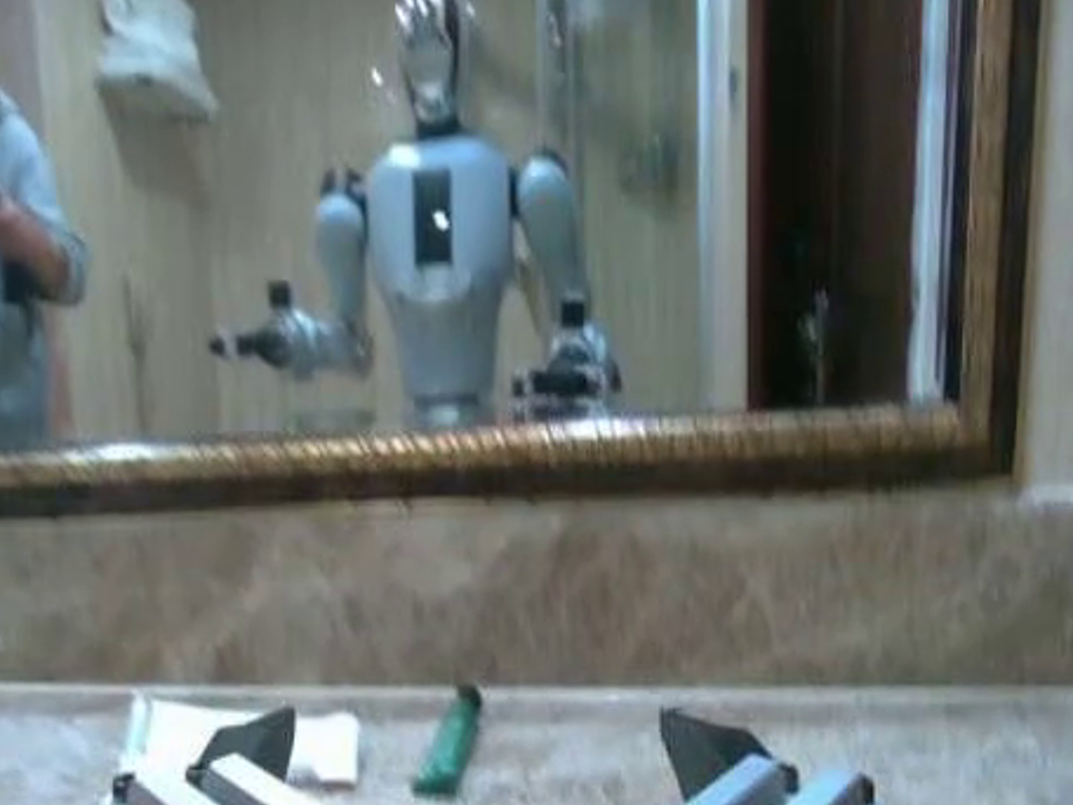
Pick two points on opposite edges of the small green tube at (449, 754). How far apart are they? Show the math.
Actual span ≈ 9.0 cm
Edge pixels: (431, 796), (477, 693)
Span in pixels = √((477 − 431)² + (796 − 693)²) = 113 px
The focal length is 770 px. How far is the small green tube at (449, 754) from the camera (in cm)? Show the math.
Distance = focal length × actual span ÷ span in pixels = 770 × 9.0 ÷ 113 = 61.3 cm
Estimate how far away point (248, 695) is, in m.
0.702
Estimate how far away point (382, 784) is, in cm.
56.2
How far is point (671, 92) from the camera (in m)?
2.290
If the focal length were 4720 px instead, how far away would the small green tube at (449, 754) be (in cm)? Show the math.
Distance = focal length × actual span ÷ span in pixels = 4720 × 9.0 ÷ 113 = 375.9 cm
